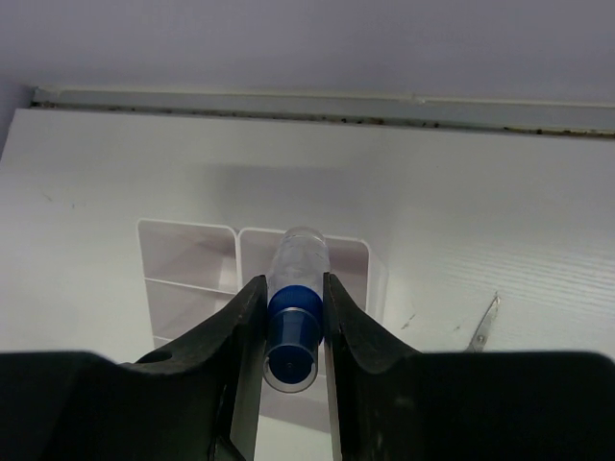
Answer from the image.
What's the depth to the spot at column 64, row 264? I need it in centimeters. 50.4
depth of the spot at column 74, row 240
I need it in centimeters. 50.6
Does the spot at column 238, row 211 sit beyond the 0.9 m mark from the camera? No.
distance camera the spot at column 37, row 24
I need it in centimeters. 42.5
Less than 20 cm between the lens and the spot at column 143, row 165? No.
